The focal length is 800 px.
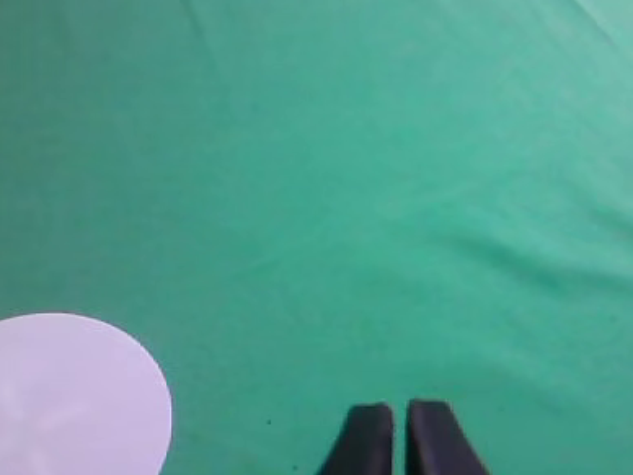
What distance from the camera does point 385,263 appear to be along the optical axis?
391mm

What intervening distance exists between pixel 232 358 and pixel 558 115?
221 millimetres

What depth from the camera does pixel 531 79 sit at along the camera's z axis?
45.5 centimetres

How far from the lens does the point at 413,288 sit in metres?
0.381

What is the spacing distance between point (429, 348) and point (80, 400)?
15.5cm

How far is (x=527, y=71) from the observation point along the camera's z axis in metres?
0.459

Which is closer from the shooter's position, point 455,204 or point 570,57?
point 455,204

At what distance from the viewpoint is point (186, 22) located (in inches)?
20.43

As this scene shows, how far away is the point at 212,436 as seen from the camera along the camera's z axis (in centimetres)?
34.9

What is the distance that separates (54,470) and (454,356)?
17.5 cm

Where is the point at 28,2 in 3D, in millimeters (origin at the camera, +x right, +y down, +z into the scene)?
(-185, -152, 547)

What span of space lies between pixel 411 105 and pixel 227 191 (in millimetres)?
115

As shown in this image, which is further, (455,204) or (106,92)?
(106,92)

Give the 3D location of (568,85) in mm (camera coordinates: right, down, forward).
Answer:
(143, -86, 448)

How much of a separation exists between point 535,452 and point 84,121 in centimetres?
30.9

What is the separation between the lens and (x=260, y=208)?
16.61 inches

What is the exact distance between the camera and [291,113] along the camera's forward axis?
461 mm

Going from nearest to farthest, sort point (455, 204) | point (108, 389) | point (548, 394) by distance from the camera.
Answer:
point (548, 394) < point (108, 389) < point (455, 204)

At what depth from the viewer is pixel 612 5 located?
19.06 inches

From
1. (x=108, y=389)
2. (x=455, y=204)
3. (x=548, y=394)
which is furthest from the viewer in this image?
(x=455, y=204)

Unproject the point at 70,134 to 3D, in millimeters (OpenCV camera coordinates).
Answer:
(-137, -58, 469)

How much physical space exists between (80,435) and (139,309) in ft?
0.217

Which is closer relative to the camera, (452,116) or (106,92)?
(452,116)
